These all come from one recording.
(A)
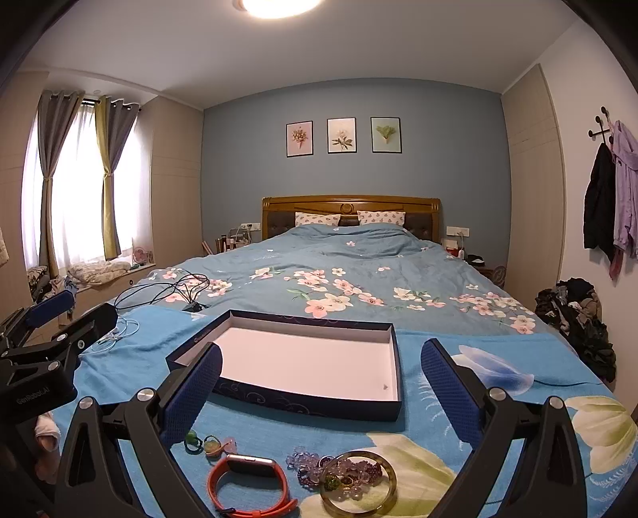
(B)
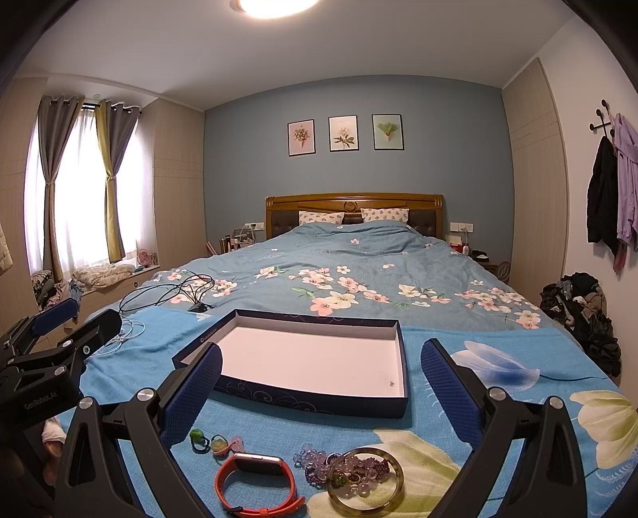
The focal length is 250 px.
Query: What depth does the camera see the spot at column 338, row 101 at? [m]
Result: 2.07 m
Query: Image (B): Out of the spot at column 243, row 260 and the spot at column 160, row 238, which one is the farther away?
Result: The spot at column 160, row 238
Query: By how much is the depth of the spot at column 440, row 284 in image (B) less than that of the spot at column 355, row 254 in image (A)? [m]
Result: 0.59 m
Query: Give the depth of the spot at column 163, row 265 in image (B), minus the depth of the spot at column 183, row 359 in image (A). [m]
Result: 1.93 m
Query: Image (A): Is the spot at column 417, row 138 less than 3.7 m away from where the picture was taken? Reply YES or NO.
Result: YES
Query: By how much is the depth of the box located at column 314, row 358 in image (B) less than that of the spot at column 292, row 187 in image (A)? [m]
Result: 2.11 m
